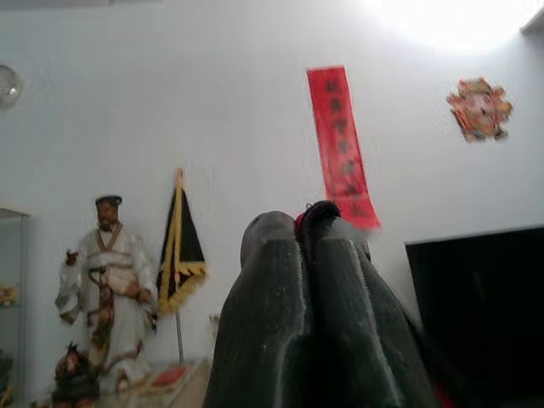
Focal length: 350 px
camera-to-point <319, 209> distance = 0.09 metres.
